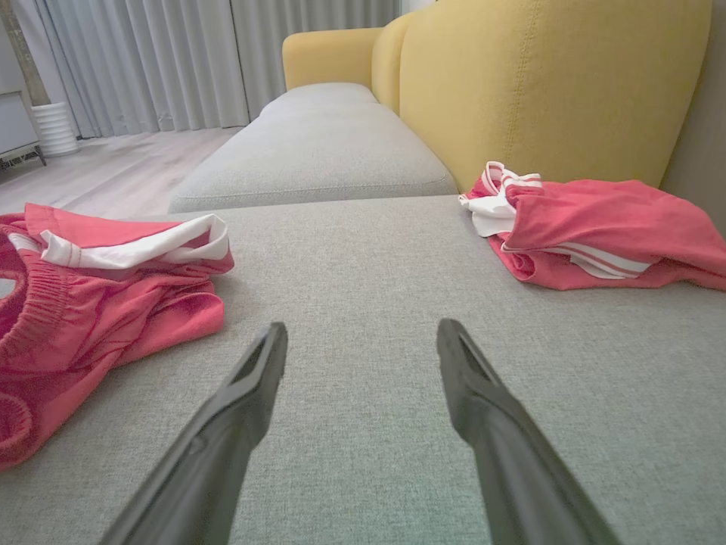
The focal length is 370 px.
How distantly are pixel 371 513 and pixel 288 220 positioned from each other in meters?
0.314

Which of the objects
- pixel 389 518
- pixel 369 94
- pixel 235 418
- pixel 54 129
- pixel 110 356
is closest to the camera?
pixel 235 418

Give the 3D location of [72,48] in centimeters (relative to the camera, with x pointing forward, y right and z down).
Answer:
(321.7, -251.4, -194.5)

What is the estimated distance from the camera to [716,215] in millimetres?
569

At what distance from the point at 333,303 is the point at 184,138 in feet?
11.637

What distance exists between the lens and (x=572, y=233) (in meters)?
0.270

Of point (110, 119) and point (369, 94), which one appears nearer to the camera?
point (369, 94)

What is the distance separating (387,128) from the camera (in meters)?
1.010

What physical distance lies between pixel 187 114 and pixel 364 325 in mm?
4026

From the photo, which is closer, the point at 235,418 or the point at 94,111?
the point at 235,418

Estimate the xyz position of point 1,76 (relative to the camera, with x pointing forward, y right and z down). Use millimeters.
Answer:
(2629, -2612, -1424)

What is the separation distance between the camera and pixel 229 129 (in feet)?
11.862

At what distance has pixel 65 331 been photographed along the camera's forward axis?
189 millimetres

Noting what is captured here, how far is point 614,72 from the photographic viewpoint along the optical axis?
549 millimetres

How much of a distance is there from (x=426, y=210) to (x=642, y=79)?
413mm

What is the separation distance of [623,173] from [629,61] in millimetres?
168

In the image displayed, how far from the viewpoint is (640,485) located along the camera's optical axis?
165 mm

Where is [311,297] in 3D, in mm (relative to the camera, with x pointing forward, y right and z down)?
(277, -39, 19)

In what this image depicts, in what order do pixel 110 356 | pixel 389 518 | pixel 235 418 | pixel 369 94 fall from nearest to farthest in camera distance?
1. pixel 235 418
2. pixel 389 518
3. pixel 110 356
4. pixel 369 94

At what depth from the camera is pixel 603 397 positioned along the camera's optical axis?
0.203 meters

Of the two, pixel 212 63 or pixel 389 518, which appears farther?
pixel 212 63

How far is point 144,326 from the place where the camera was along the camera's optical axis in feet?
0.750

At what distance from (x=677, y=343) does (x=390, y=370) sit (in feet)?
0.619
